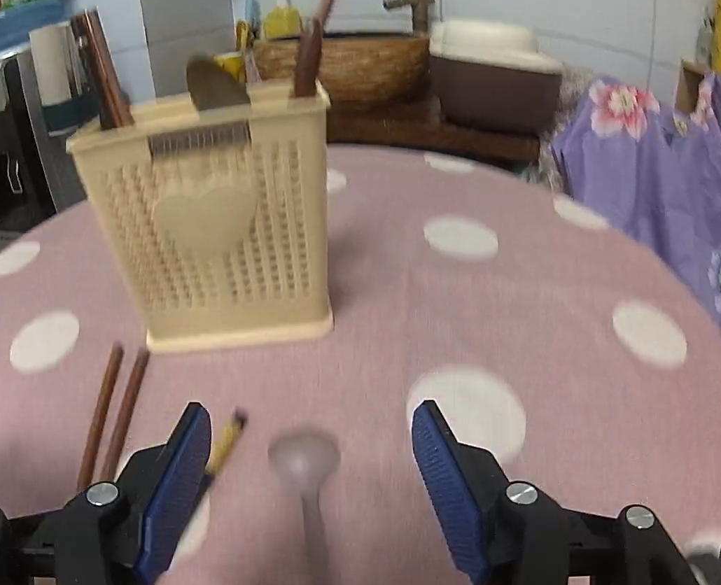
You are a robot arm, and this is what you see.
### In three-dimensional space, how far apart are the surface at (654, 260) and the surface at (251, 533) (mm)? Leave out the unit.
432

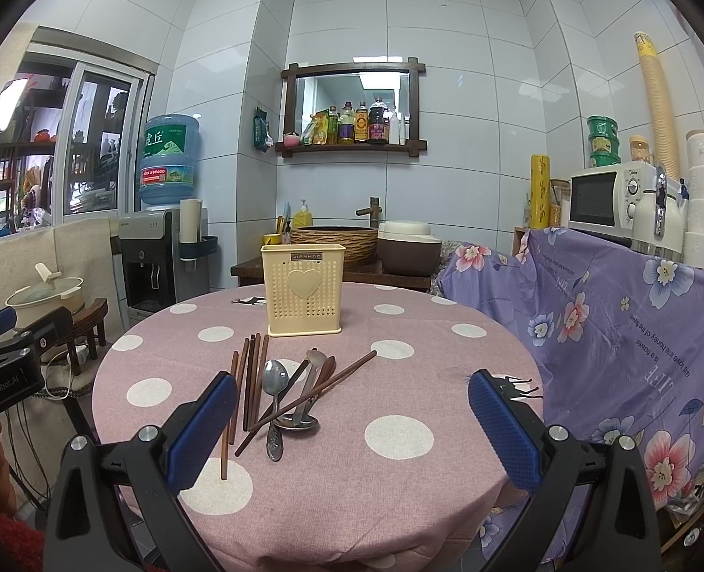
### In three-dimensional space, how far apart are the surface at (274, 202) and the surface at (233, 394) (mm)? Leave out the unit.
1506

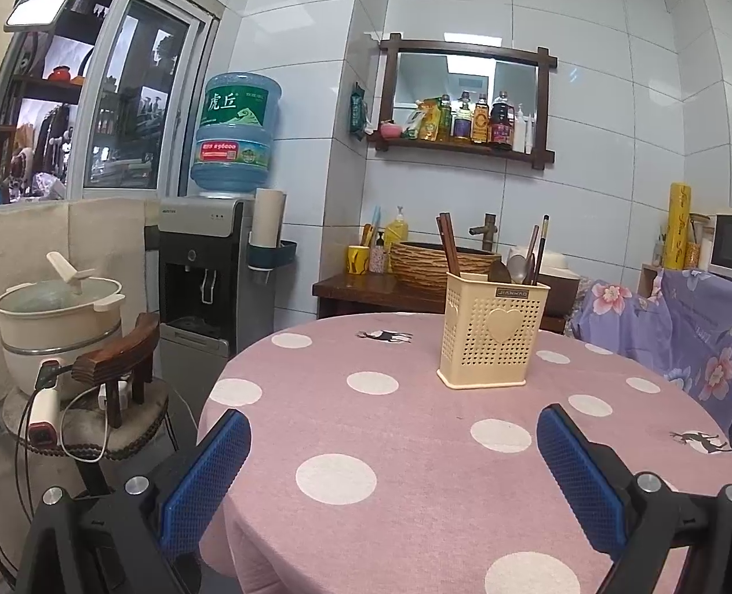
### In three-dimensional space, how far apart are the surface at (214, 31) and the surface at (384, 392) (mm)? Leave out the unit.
1402

